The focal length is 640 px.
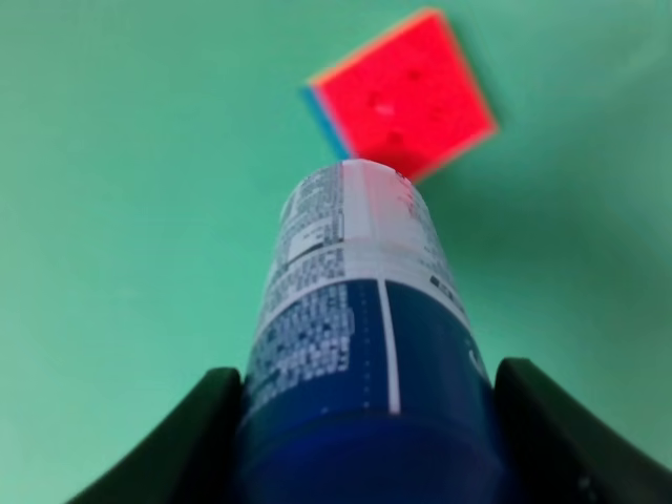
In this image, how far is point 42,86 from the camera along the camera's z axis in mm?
293

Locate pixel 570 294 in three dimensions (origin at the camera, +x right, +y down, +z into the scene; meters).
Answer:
(0.129, 0.025, 0.351)

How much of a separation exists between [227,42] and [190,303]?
128 mm

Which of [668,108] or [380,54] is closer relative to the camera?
[380,54]

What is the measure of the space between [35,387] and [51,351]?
21 mm

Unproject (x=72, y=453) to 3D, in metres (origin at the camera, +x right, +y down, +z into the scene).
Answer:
(-0.133, 0.104, 0.328)

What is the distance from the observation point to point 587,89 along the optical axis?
12.98 inches

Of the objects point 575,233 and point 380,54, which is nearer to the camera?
point 380,54

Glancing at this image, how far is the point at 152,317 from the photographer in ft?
1.051

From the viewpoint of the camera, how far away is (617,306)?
357mm

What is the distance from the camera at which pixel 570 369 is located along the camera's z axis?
0.360 meters

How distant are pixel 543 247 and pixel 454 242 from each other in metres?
0.050

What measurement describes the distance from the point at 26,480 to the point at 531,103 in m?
0.320

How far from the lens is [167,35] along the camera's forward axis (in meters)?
0.296

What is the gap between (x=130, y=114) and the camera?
0.301 metres

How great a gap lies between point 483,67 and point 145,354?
0.222 m

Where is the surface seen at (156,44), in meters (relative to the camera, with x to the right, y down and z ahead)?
(-0.082, -0.094, 0.296)

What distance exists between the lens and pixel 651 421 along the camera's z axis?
0.374 meters

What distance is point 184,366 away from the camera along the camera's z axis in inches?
12.90

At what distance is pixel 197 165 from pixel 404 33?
0.382ft

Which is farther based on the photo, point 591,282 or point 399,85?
point 591,282
